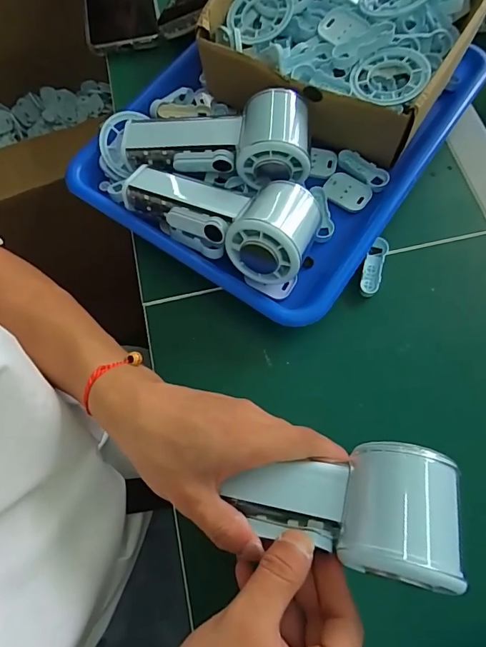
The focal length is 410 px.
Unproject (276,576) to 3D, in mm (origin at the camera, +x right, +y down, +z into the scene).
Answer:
(16, 119, 194)

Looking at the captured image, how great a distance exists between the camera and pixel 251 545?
0.219 m

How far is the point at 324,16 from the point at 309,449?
0.340m

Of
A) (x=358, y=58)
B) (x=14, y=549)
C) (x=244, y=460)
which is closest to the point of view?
(x=244, y=460)

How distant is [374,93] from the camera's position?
0.311m

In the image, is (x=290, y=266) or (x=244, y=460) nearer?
(x=244, y=460)

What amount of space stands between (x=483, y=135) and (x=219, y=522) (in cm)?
39.1

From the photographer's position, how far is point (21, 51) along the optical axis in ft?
2.383

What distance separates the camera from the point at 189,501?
22.4 cm

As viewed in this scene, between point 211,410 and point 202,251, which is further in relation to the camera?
point 202,251

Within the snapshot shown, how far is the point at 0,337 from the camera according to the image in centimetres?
23.2

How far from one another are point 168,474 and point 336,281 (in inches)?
7.02

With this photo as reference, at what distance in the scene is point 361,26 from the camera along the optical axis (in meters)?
0.321

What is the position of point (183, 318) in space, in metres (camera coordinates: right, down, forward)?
(-0.049, -0.004, 0.338)

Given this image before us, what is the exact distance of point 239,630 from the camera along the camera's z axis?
18.0 cm

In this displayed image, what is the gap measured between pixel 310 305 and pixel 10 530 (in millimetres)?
240

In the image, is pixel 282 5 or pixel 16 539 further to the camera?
pixel 282 5

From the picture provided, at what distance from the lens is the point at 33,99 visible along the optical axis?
0.812 meters

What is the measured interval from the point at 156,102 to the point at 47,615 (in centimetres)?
40.0

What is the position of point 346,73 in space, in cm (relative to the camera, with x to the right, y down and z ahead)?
(8.1, -19.4, 32.1)

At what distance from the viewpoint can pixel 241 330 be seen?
1.105 feet

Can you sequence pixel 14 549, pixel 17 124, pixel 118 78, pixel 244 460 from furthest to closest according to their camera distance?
pixel 17 124, pixel 118 78, pixel 14 549, pixel 244 460

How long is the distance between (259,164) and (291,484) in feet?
0.764
